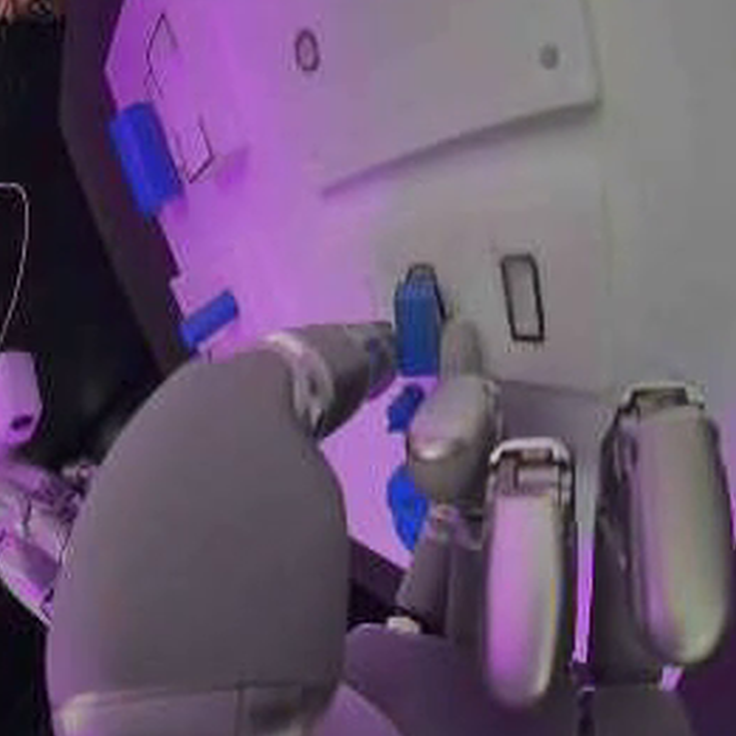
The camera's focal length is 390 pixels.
Range to the spot at <452, 21>, in cm? A rough figure will do. Answer in a sentence.
=> The spot at <452, 21> sits about 9 centimetres away.
Tell me which of the spot at <224, 334> and the spot at <604, 40> sits nearer to the lens. Answer in a sentence.
=> I'd say the spot at <604, 40>.
What depth would a depth sensor at the camera report for the spot at <554, 21>, in cm? A rough figure will do. Tell me briefly.
=> 7 centimetres.
